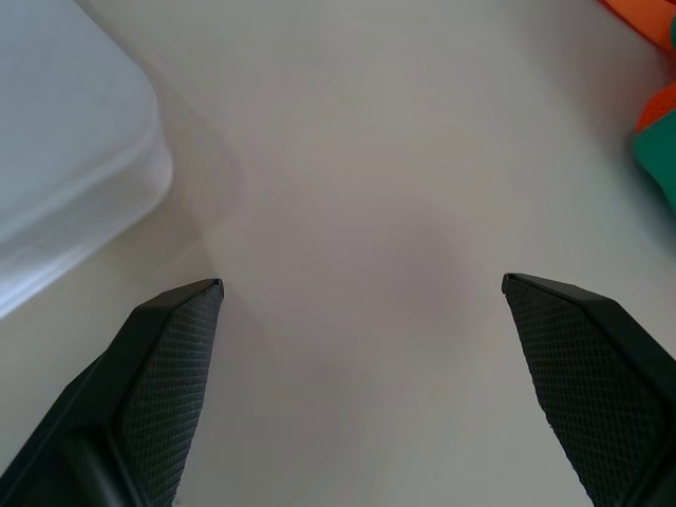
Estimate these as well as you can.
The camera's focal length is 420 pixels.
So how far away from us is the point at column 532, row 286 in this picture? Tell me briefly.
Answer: Close to 88 millimeters.
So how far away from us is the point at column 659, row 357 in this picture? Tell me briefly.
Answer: Close to 62 millimeters.
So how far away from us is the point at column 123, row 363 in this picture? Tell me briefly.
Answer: Close to 61 millimeters.
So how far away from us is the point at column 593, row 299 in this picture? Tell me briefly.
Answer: Close to 73 millimeters.
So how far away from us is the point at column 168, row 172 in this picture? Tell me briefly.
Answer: Close to 105 millimeters.
